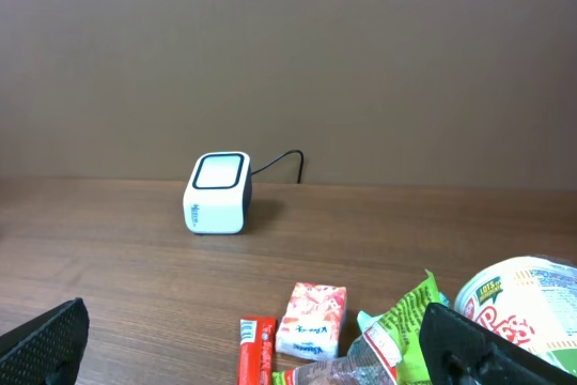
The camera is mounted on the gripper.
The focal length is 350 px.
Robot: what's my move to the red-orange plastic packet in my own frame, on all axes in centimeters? 0.4 to the right, 17.9 down and 17.2 forward
